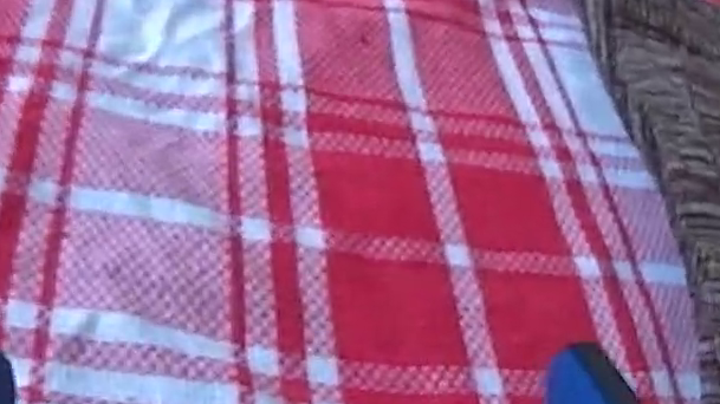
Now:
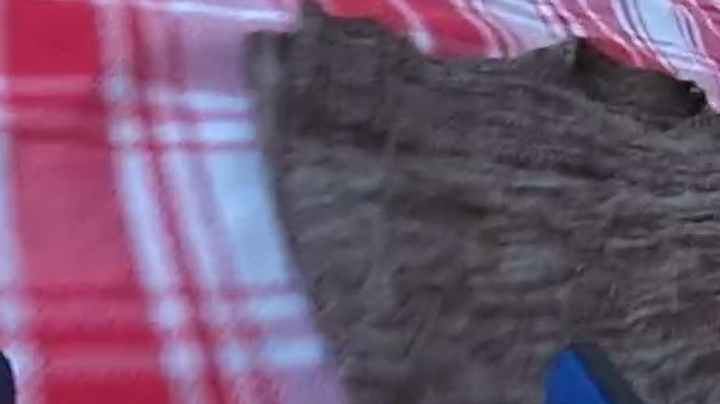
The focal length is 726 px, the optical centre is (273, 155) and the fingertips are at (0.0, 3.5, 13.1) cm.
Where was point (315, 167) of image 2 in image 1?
[634, 48]
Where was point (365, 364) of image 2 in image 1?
[686, 163]
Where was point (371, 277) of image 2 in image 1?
[684, 115]
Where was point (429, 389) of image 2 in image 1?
out of view
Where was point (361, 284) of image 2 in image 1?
[677, 117]
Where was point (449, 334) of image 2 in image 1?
out of view
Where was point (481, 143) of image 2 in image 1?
out of view
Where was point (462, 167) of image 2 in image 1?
out of view
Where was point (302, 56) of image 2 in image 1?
out of view
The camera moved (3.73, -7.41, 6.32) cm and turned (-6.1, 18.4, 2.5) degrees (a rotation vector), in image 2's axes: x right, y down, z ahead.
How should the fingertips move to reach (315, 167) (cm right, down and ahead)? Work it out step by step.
In image 1: (634, 48)
Lens distortion: large, but it mostly cancels out here
Corrected for the turn = (634, 48) rotated by (6.1, -18.4, -2.5) degrees = (374, -29)
Shift in y = -29 - 167 = -196 px
Pixels from centre = -29 - 155 = -184 px
Depth = (focal length × move down - pixels from centre × move ahead) / shift = (726 × (-7.41) - (-184) × 6.32) / (-196) = (-5379.66 - (-1162.88)) / (-196) = -4216.78 / (-196) = 21.5 cm
Right of the camera = (x - centre x) × depth / focal length = (315 - 273) × 21.5 / 726 = 1.2 cm
Down from the camera = (y - centre y) × depth / focal length = (167 - 155) × 21.5 / 726 = 0.4 cm
From the fingertips = (right, down, depth) - fingertips = (1.2, 0.4, 21.5) - (0.0, 3.5, 13.1) = (1.2, -3.1, 8.4) cm
Between the fingers? no
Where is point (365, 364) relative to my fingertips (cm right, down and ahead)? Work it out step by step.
In image 1: (686, 163)
Lens distortion: large, but it mostly cancels out here
Corrected for the turn = (686, 163) rotated by (6.1, -18.4, -2.5) degrees = (417, 77)
Shift in y = 77 - 364 = -287 px
Pixels from centre = 77 - 155 = -78 px
Depth = (focal length × move down - pixels from centre × move ahead) / shift = (726 × (-7.41) - (-78) × 6.32) / (-287) = (-5379.66 - (-492.96)) / (-287) = -4886.7 / (-287) = 17.0 cm
Right of the camera ≈ 2.2 cm
Down from the camera ≈ 5.1 cm
From the fingertips = (right, down, depth) - fingertips = (2.2, 5.1, 17.0) - (0.0, 3.5, 13.1) = (2.2, 1.6, 3.9) cm
Between the fingers? no
